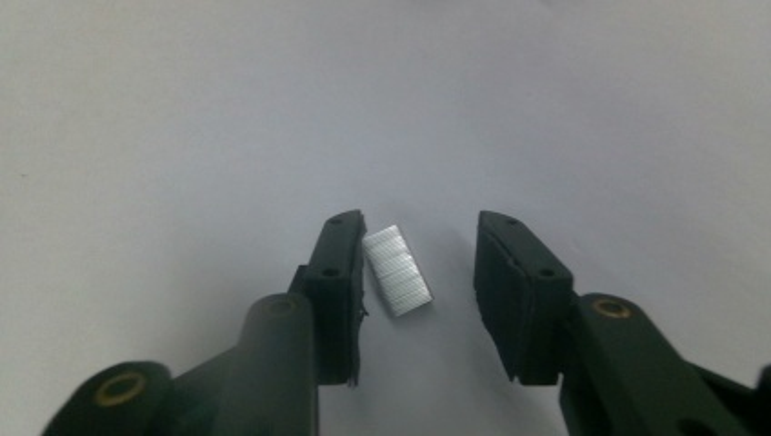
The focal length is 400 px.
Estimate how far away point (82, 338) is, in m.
0.120
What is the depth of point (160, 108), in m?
0.138
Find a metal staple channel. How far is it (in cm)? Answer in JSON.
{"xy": [406, 291], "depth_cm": 11.9}
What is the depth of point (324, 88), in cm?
13.8
